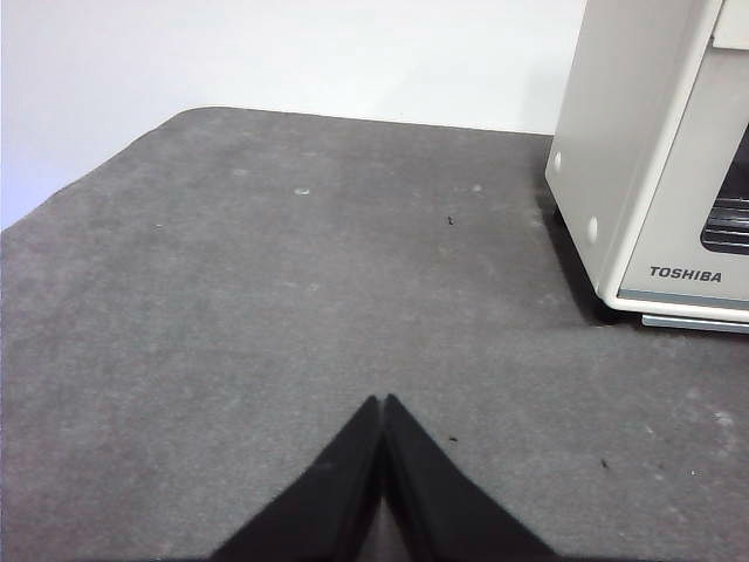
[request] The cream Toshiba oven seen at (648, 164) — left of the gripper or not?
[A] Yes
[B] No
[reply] B
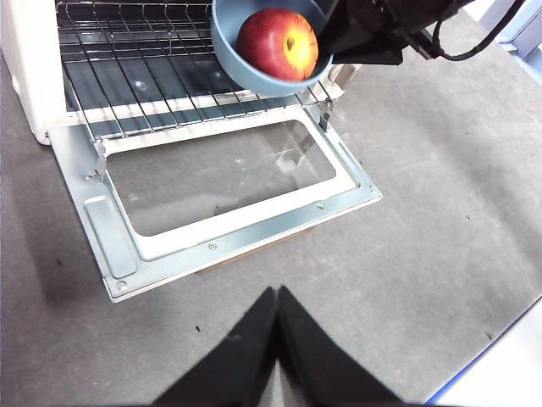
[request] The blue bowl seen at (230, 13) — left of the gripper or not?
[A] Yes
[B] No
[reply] A
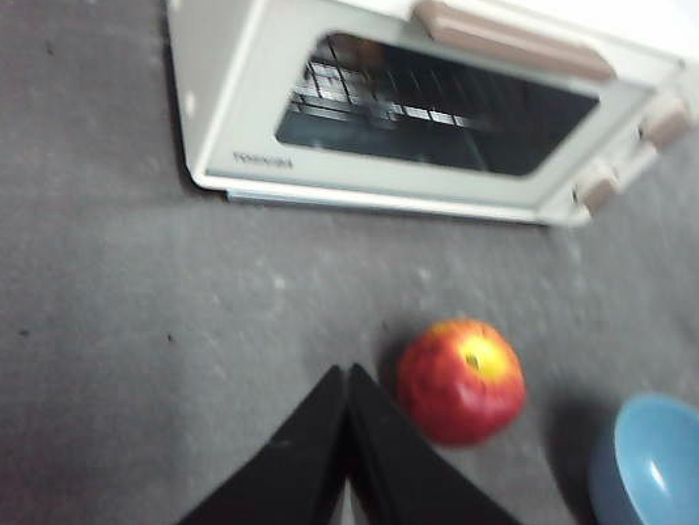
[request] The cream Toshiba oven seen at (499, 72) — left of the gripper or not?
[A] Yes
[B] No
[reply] B
